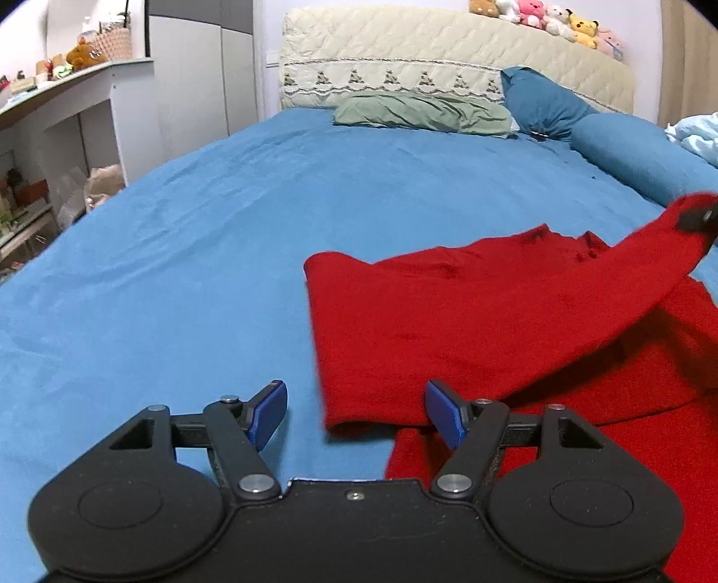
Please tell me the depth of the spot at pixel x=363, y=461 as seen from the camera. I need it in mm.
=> The spot at pixel x=363, y=461 sits 143 mm from the camera.
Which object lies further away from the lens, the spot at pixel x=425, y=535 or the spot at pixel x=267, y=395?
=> Comparing how far the spot at pixel x=425, y=535 and the spot at pixel x=267, y=395 are from the camera, the farther is the spot at pixel x=267, y=395.
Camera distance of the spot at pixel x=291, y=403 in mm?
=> The depth of the spot at pixel x=291, y=403 is 167 mm.
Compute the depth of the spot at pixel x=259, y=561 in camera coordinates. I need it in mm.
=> From the lens, the spot at pixel x=259, y=561 is about 41 mm away.
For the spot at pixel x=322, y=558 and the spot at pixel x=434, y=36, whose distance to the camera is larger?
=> Ranking the spot at pixel x=322, y=558 and the spot at pixel x=434, y=36 by depth, the farther comes out as the spot at pixel x=434, y=36.
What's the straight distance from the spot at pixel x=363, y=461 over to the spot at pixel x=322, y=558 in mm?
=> Measured in 3D, the distance from the spot at pixel x=363, y=461 to the spot at pixel x=322, y=558 is 105 mm.
